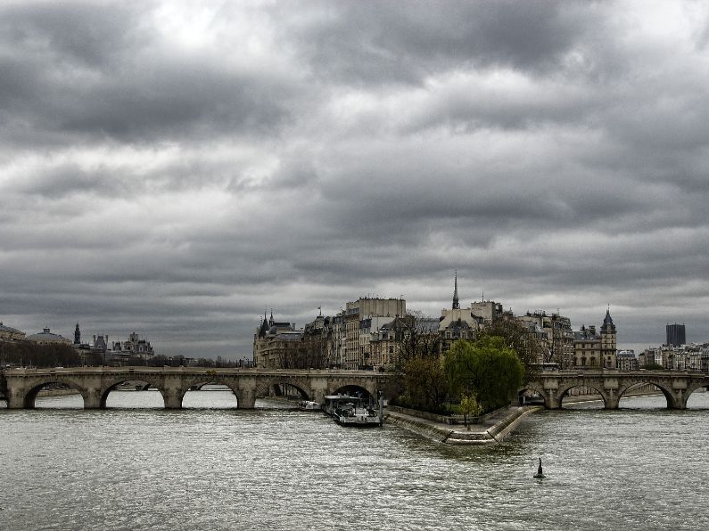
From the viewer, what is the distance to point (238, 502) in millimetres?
48295

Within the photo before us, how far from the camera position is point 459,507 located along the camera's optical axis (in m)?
46.2

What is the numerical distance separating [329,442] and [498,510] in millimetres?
34041

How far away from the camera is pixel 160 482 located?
55.4m

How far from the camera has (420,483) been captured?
5359 centimetres

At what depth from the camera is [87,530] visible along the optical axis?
41259 mm

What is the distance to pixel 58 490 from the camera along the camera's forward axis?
2053 inches

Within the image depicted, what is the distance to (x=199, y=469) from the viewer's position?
2388 inches

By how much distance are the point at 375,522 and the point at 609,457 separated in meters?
28.4

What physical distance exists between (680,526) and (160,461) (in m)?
34.6

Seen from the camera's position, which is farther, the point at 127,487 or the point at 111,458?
the point at 111,458

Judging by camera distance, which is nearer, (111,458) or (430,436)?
(111,458)

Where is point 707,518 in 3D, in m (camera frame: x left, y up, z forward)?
(-15.34, -10.99, 44.00)

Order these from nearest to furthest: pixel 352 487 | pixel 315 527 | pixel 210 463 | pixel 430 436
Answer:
1. pixel 315 527
2. pixel 352 487
3. pixel 210 463
4. pixel 430 436

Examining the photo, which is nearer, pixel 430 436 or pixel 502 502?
pixel 502 502

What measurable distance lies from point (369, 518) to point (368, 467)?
17482 mm

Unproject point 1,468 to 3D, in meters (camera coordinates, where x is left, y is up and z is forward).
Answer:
(21.01, -12.08, 61.25)

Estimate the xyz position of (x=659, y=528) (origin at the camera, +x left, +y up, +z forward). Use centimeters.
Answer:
(-1248, -1079, 4150)

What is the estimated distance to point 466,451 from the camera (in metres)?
68.8

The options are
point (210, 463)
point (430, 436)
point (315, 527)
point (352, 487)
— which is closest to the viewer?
point (315, 527)

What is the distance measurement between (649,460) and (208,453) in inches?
1148

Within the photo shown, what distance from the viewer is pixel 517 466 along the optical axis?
60.9 m

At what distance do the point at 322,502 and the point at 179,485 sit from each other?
985cm
